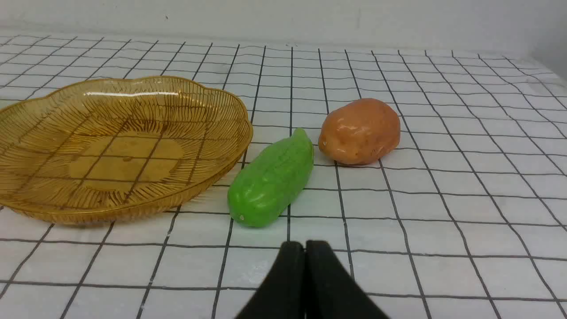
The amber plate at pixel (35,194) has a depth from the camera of 35.3 cm.
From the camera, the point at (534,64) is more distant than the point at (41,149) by 29.5 cm.
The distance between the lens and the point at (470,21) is 71.1 cm.
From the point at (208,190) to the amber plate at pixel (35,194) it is 14.8 cm.
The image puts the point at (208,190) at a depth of 37.3 cm.
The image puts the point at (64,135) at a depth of 43.5 cm.
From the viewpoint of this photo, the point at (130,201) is 35.4 cm away.
